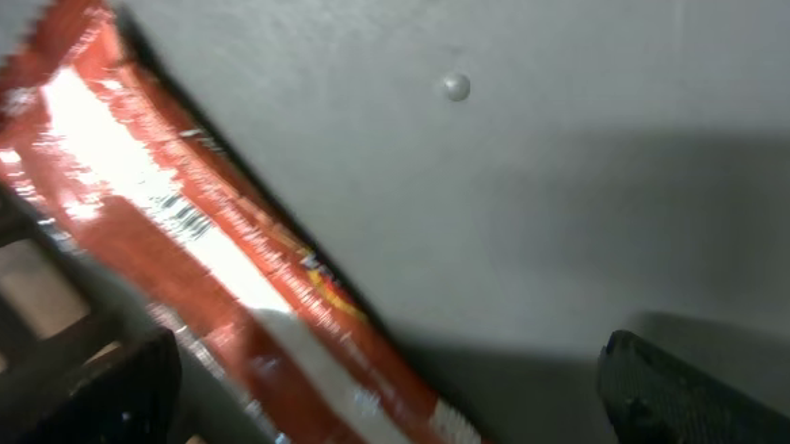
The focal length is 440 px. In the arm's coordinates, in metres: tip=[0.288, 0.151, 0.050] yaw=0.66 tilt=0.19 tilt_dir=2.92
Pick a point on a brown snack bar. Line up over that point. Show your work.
Brown snack bar: at (80, 134)
Spot straight below the gripper: (395, 290)
Gap right in the image ≈ -0.078 m
Gap up in the image ≈ 0.043 m
Image right, in the arm's axes = (cos(yaw), sin(yaw)) = (cos(0.66), sin(0.66)) = (0.790, 0.613)
Image up, in the arm's axes = (-sin(yaw), cos(yaw)) = (-0.613, 0.790)
Move = gap right × image right + gap up × image up = -0.078 × (0.790, 0.613) + 0.043 × (-0.613, 0.790) = (-0.088, -0.014) m
New position = tip + move = (0.288, 0.151) + (-0.088, -0.014) = (0.200, 0.137) m
Distance to move = √((-0.088)² + (-0.014)²) = 0.089 m
Lined up before the move (within 0.02 m)? 0.089 ≥ 0.02, so no
